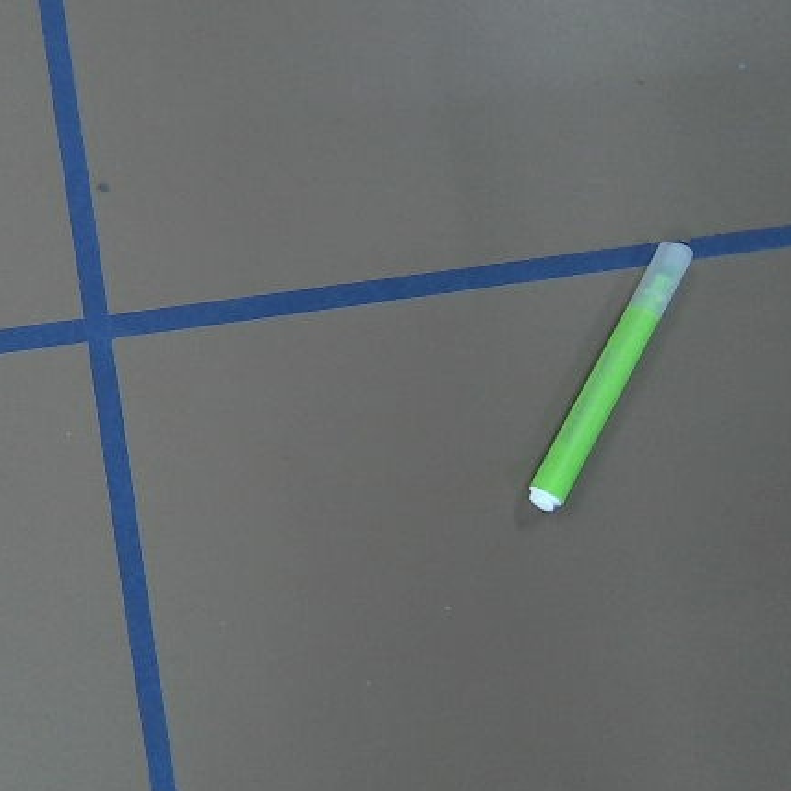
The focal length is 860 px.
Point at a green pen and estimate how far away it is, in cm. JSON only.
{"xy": [607, 380], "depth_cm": 38.1}
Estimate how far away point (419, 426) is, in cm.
38.1
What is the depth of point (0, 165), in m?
0.362
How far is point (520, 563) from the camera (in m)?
0.384
